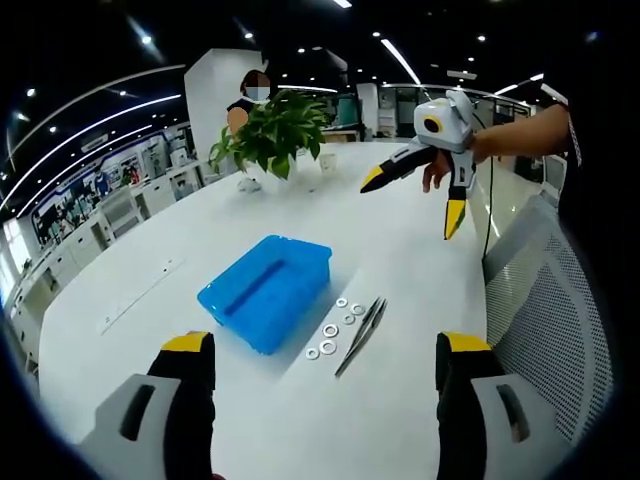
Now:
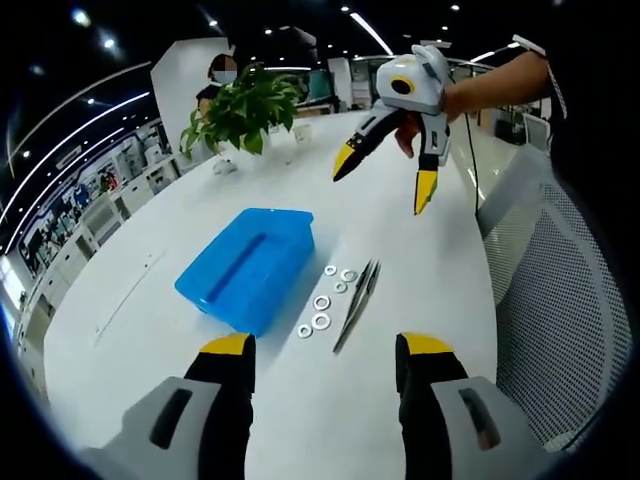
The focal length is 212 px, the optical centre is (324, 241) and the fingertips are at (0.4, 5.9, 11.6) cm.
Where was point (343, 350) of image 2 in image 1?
[344, 374]
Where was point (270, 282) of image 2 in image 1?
[285, 306]
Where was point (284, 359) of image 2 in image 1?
[291, 376]
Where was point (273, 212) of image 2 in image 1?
[295, 242]
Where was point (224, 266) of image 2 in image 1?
[244, 285]
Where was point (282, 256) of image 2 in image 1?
[299, 284]
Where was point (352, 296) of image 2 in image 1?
[358, 328]
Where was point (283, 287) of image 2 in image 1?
[297, 312]
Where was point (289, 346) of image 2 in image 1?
[297, 365]
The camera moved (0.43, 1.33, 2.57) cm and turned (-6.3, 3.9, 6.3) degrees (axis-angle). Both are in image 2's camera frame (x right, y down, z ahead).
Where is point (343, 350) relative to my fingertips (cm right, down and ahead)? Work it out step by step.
In image 1: (344, 374)
Lens distortion: too large to triangulate
Depth by eye ≈ 18.0 cm
Right of the camera ≈ 1.8 cm
Down from the camera ≈ 10.3 cm
From the fingertips = (right, down, depth) - fingertips = (1.8, 10.3, 18.0) - (0.4, 5.9, 11.6) = (1.4, 4.4, 6.4) cm
Between the fingers? no
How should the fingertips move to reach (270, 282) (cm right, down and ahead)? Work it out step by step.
In image 1: (285, 306)
Lens distortion: small
Without the rotation = (285, 306) rotated by (6.3, -3.9, -6.3) degrees = (277, 287)
Shift in x = 277 - 270 = 7 px, too small to triangulate
Depth by eye ≈ 20.6 cm
Right of the camera ≈ -5.4 cm
Down from the camera ≈ 4.2 cm
From the fingertips = (right, down, depth) - fingertips = (-5.4, 4.2, 20.6) - (0.4, 5.9, 11.6) = (-5.8, -1.7, 9.0) cm
Between the fingers? no
